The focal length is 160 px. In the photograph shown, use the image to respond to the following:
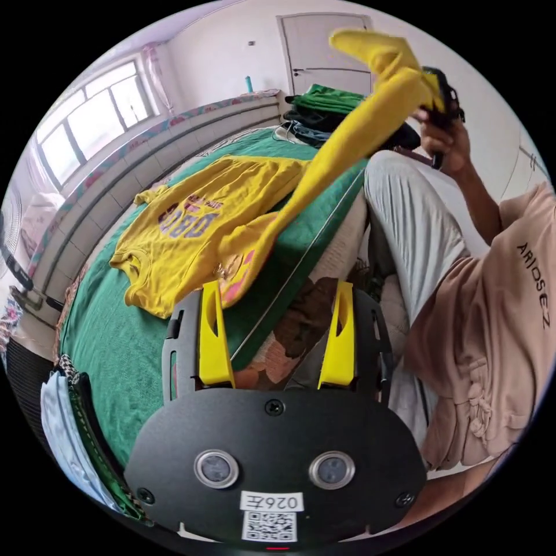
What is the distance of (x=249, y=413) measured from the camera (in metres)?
0.04

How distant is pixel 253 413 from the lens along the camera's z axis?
0.04 meters

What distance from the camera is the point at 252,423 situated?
0.04 m

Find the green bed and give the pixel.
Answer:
[116, 347]

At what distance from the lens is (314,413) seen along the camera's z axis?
4.4 centimetres

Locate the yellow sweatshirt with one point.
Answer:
(197, 226)
